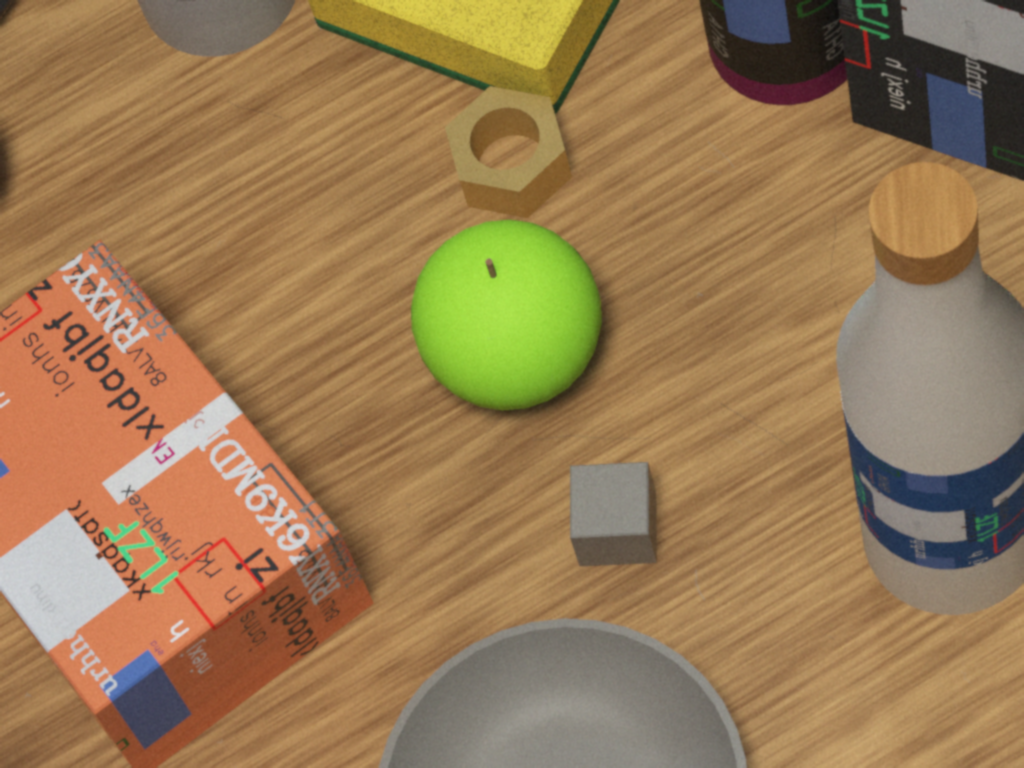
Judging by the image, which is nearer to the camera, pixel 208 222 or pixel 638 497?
pixel 638 497

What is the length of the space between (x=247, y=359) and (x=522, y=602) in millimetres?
138

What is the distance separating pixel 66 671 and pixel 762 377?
260mm

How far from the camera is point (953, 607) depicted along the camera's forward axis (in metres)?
1.213

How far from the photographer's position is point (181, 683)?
120.1 centimetres

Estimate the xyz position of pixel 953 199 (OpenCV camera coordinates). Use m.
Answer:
(0.123, -0.051, 1.025)

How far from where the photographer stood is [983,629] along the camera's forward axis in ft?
3.988

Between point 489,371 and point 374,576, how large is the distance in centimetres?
8.3

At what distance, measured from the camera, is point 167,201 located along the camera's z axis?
1.329m

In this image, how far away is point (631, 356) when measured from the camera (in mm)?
1276

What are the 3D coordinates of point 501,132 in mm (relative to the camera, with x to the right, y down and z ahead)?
(-4, -90, 1317)

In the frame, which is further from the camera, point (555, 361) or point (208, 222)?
point (208, 222)

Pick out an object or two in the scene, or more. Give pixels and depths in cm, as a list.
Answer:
- nut (499, 123): 131.1 cm

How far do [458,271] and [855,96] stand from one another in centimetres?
15.9

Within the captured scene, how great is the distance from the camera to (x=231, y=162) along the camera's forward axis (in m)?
1.332

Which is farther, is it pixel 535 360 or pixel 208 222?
pixel 208 222

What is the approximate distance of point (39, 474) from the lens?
1.216 metres

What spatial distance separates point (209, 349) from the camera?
4.269 feet
